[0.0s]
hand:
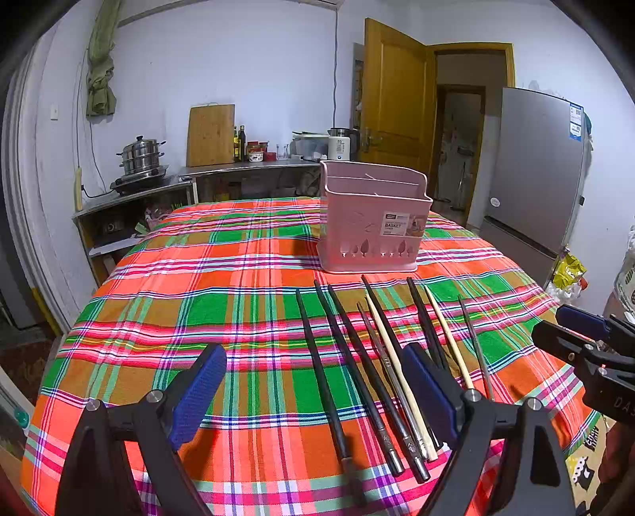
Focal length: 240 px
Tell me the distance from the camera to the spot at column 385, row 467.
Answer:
Around 124 millimetres.
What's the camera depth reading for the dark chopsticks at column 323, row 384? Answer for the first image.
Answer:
Roughly 184 millimetres.
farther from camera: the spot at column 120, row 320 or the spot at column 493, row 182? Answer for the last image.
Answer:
The spot at column 493, row 182.
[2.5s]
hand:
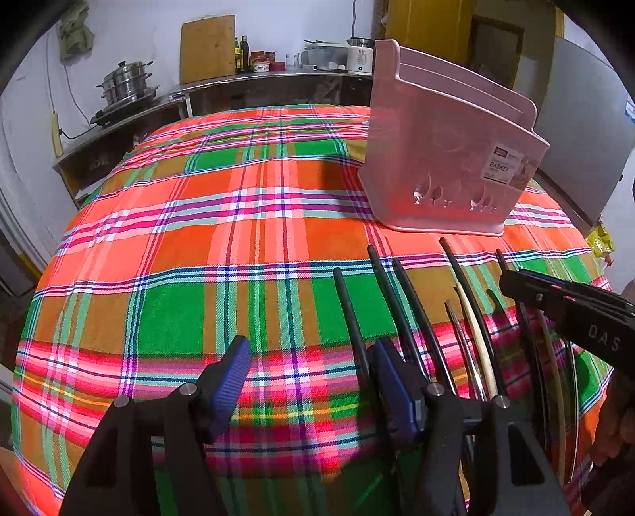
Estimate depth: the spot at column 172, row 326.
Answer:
The depth is 121 millimetres.
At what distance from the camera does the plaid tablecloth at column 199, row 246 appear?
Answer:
About 153 millimetres from the camera.
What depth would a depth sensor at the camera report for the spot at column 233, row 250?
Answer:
About 153 millimetres.
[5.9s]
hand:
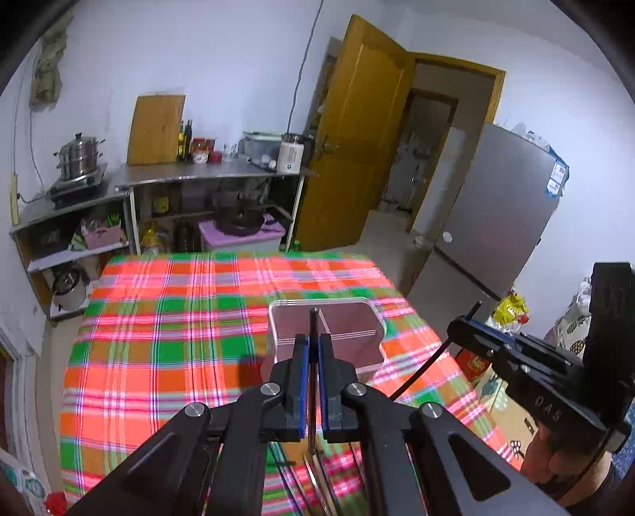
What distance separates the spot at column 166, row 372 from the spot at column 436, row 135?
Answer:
Roughly 3813 millimetres in a straight line.
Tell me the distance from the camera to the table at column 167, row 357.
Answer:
Approximately 326 millimetres.
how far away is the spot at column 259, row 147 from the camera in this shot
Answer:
Its depth is about 1381 millimetres.
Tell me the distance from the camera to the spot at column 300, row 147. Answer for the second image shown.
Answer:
I'd say 241 millimetres.
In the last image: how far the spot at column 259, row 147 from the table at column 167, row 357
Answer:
1432 millimetres or so.
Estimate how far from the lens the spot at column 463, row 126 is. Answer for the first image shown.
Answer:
About 2615 millimetres.
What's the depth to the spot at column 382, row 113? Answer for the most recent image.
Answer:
Roughly 1567 millimetres from the viewpoint.
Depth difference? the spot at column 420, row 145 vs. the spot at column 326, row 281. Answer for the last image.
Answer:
Close to 2712 millimetres.
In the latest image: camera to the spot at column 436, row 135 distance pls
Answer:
The camera is 2738 millimetres from the spot at column 436, row 135.
